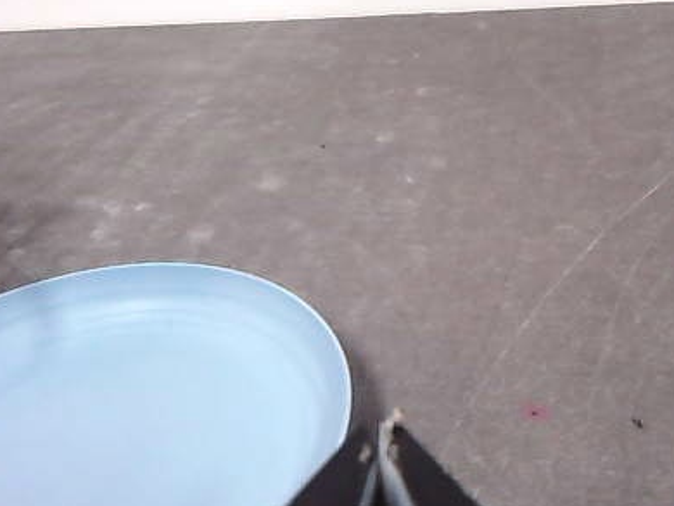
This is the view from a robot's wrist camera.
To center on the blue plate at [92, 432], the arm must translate left.
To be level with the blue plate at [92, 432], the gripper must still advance 14.9 cm.
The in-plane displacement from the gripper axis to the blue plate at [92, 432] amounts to 11.1 cm left and 8.8 cm down.
